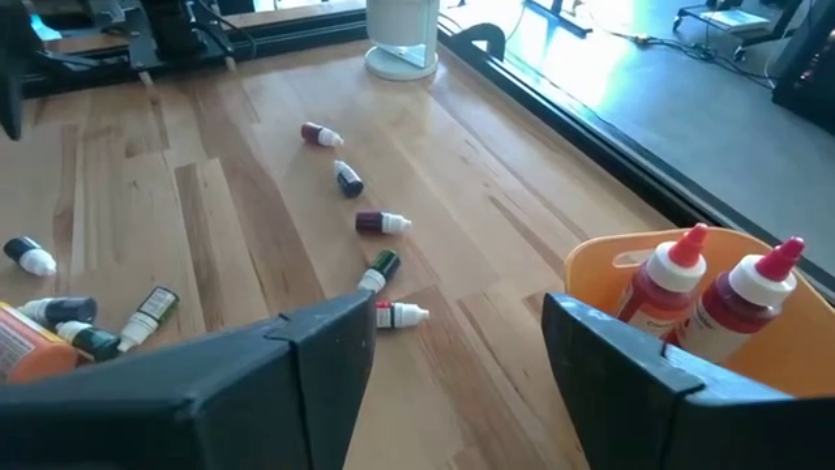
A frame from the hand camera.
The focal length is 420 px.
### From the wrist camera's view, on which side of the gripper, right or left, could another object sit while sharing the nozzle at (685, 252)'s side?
right

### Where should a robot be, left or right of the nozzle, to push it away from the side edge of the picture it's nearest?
right

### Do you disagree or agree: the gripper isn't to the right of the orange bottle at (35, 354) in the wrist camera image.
disagree

